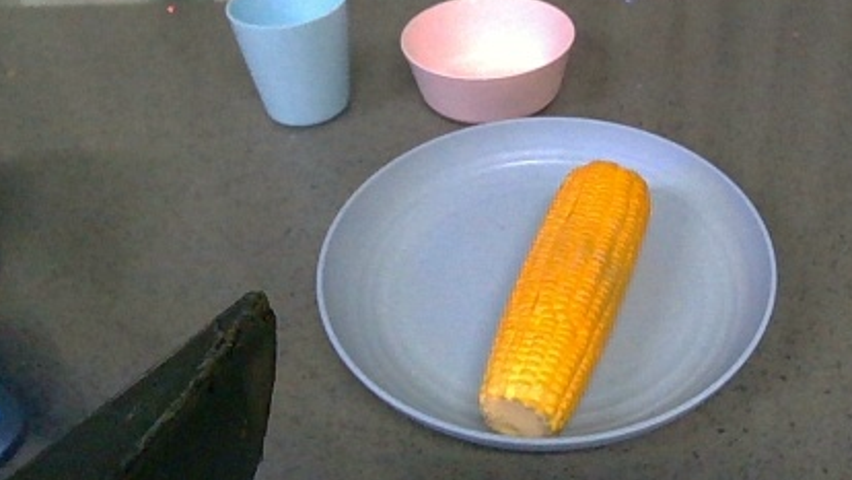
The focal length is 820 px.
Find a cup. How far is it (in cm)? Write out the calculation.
Pixel: (293, 48)
Endpoints: (241, 54), (348, 49)
Size in the image = √((348 − 241)² + (54 − 49)²) = 107 px
Real size ≈ 6.6 cm
Distance = focal length × real size ÷ size in the image = 820 × 6.6 ÷ 107 = 50.6 cm
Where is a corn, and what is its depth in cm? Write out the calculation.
Pixel: (569, 293)
Endpoints: (517, 282), (614, 321)
Size in the image = √((614 − 517)² + (321 − 282)²) = 105 px
Real size ≈ 4.6 cm
Distance = focal length × real size ÷ size in the image = 820 × 4.6 ÷ 105 = 35.9 cm
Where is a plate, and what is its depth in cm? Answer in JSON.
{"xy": [422, 242], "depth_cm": 44.0}
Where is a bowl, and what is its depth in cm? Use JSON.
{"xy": [486, 56], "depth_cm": 59.9}
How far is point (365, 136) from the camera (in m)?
0.536
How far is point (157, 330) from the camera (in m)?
0.402
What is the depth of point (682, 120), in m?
0.545
